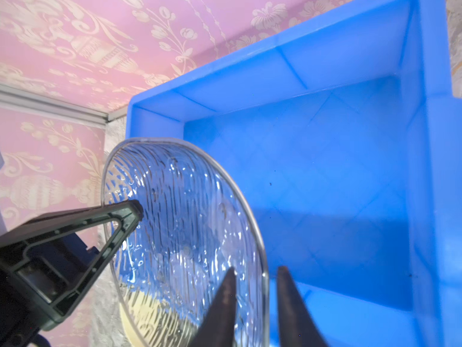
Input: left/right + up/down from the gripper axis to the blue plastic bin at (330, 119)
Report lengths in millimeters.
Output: Right by 86 millimeters and up by 27 millimeters.
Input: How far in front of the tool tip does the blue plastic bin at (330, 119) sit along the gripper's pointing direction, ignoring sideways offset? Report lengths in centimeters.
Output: 16.8 centimeters.
